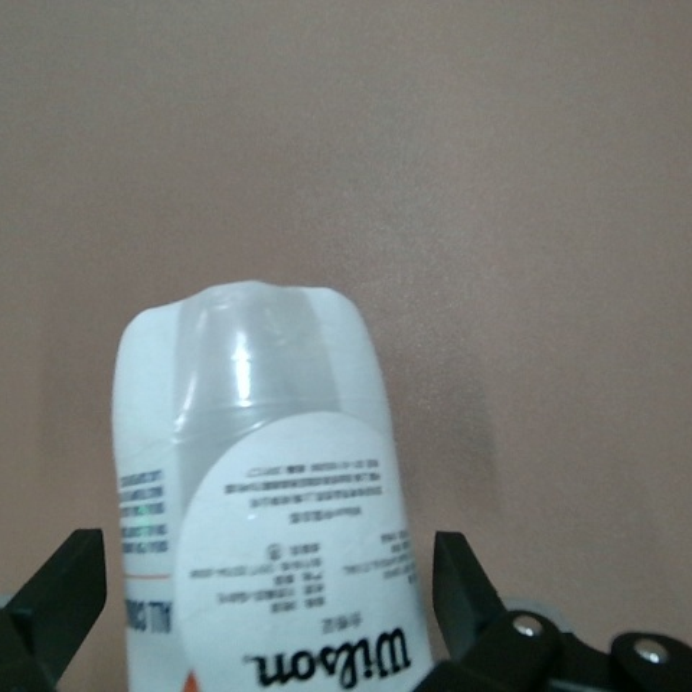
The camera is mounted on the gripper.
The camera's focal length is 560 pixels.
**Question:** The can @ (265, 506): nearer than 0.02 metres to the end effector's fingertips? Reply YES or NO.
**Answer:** NO

